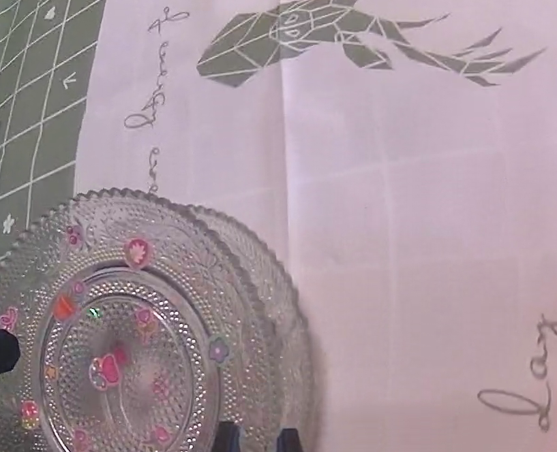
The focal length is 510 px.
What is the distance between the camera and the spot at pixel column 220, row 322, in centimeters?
Around 17.6 cm
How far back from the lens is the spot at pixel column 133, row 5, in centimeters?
Around 32.1 cm
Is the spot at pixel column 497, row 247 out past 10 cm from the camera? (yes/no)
Yes
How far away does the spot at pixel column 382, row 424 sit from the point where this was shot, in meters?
Around 0.168 m
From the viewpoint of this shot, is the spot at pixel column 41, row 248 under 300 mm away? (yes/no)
Yes
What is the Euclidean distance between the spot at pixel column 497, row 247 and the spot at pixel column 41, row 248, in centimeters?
Around 18.3 cm
